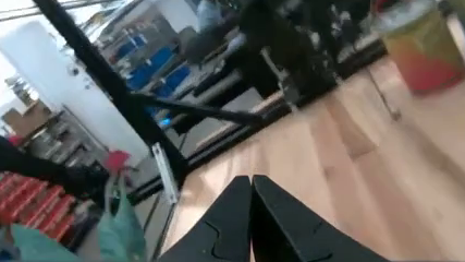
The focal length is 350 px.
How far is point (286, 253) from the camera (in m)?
0.067
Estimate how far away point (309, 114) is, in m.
0.742
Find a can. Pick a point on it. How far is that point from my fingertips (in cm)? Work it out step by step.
Where the fingertips would meet: pixel (252, 192), depth ≈ 10.9 cm
Can: pixel (413, 30), depth ≈ 39.1 cm
Forward = object depth − fingertip depth = 39.1 − 10.9 = 28.2 cm
Right of the fingertips ≈ 20.7 cm
Down from the fingertips ≈ -13.2 cm
Distance = √(forward² + right² + down²) = √(28.2² + 20.7² + (-13.2)²) = 37.4 cm
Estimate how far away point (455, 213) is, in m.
0.335
